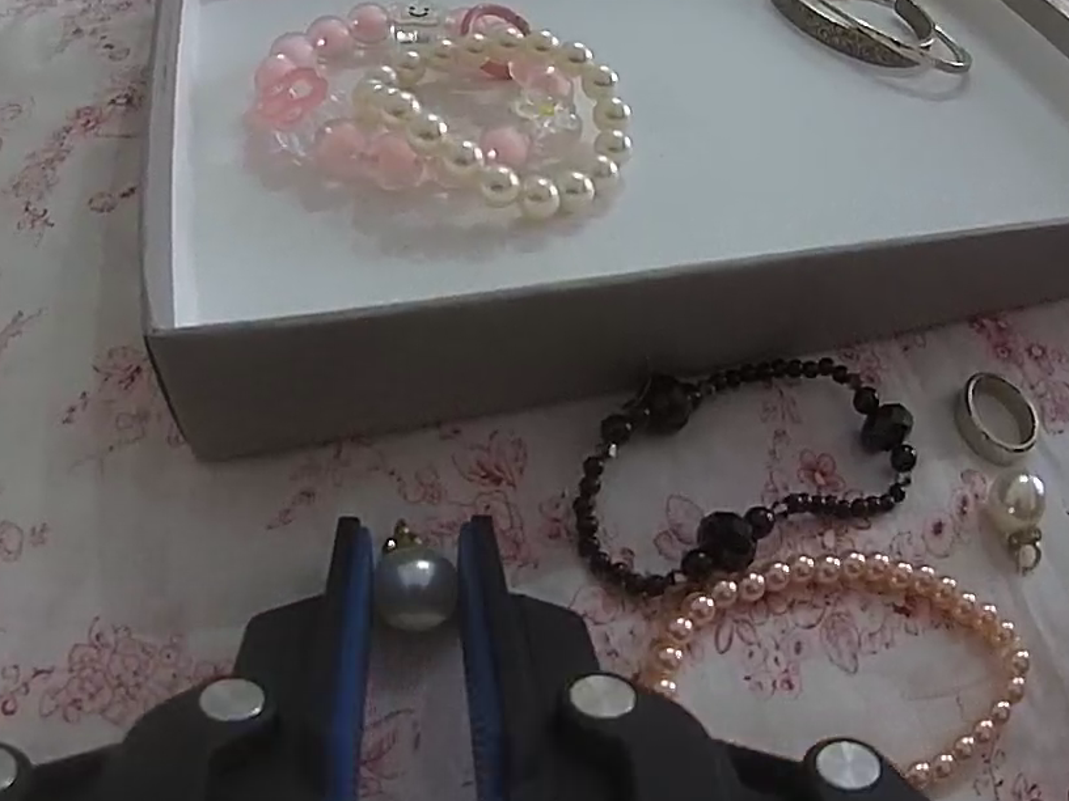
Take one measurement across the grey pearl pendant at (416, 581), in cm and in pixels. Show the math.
Physical span ≈ 1.5 cm
Edge pixels: (413, 634), (419, 537)
Span in pixels = √((419 − 413)² + (634 − 537)²) = 97 px
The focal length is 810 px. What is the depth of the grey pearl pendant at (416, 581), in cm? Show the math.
Distance = focal length × physical span ÷ span in pixels = 810 × 1.5 ÷ 97 = 12.5 cm
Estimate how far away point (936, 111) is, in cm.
21.8
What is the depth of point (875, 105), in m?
0.217
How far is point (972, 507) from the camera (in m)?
0.131
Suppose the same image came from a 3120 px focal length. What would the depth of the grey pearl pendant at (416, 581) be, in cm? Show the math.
Distance = focal length × physical span ÷ span in pixels = 3120 × 1.5 ÷ 97 = 48.2 cm
